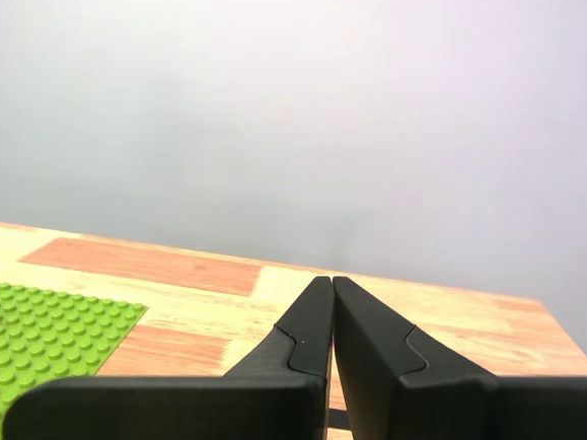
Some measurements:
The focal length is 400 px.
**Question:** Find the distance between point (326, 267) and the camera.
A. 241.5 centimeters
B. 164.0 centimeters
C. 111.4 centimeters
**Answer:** C

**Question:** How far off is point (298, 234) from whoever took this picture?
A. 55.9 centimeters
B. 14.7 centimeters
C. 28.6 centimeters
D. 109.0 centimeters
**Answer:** D

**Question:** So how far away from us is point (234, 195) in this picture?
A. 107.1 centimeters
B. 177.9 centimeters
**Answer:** A

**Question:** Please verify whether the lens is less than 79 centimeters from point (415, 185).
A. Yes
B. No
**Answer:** B

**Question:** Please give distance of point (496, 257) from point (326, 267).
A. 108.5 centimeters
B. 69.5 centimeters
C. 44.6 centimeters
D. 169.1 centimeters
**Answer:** C

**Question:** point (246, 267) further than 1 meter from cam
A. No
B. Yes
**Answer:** A

